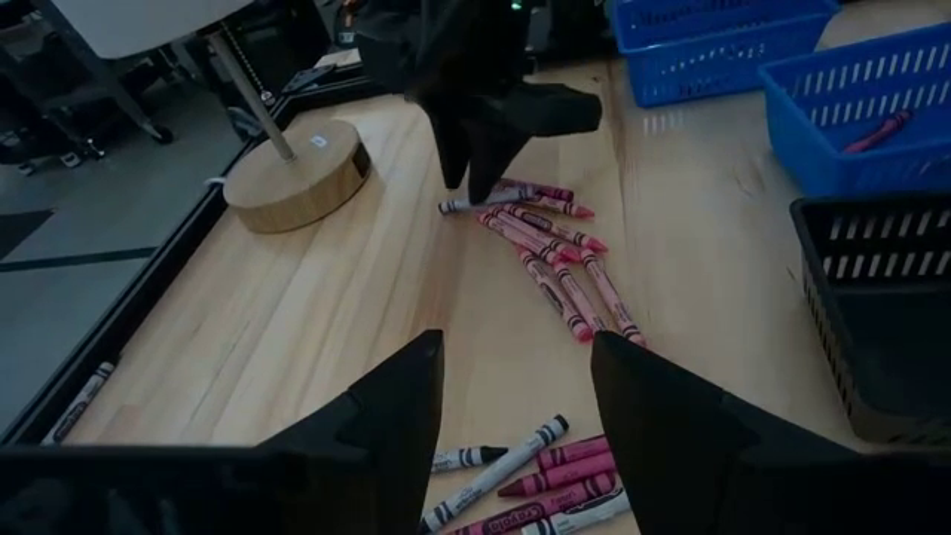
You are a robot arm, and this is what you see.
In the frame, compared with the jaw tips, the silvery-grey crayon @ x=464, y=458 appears lower.
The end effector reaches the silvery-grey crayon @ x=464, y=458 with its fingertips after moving 0.018 metres left, 0.112 metres down and 0.094 metres forward.
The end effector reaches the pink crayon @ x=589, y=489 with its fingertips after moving 0.038 metres right, 0.107 metres down and 0.069 metres forward.
